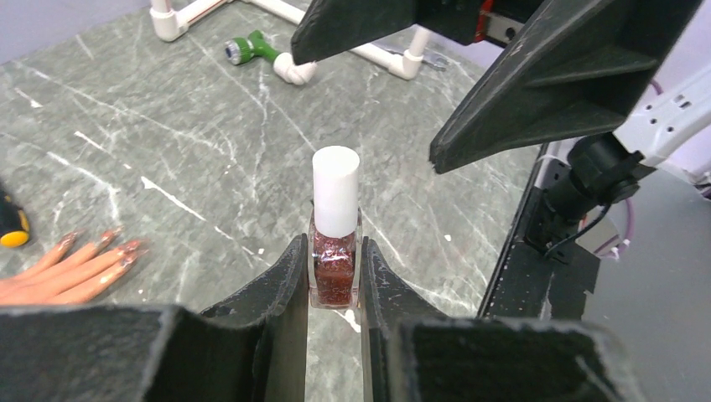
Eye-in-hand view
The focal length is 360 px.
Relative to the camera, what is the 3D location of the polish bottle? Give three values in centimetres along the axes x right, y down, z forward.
-0.7, 0.9, 12.9
